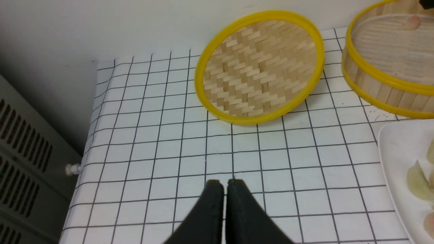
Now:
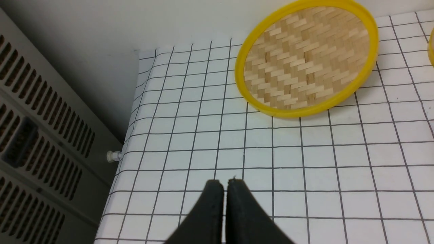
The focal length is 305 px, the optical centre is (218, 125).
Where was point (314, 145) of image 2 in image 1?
[270, 149]
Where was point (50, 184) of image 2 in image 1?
[3, 201]
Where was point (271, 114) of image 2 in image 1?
[230, 121]
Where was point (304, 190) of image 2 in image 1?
[262, 192]
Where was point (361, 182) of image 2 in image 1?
[313, 182]
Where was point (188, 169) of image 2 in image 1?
[151, 178]
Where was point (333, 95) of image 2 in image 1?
[286, 103]
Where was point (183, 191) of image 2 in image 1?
[146, 201]
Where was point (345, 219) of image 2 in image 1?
[300, 216]
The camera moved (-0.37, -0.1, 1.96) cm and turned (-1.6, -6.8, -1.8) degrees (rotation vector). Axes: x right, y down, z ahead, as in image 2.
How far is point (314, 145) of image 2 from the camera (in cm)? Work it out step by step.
Match in image 1: (270, 149)
Lens distortion: small
With the camera's turn undone = (270, 149) rotated by (1.6, 6.8, 1.8) degrees = (307, 143)
Parallax in x = 307 - 314 = -7 px, too small to triangulate
Depth ≈ 50.3 cm
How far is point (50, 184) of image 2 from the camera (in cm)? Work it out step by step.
Match in image 1: (3, 201)
Lens distortion: small
With the camera's turn undone = (3, 201) rotated by (1.6, 6.8, 1.8) degrees = (52, 181)
Parallax in y = 181 - 184 = -3 px, too small to triangulate
Depth ≈ 63.0 cm
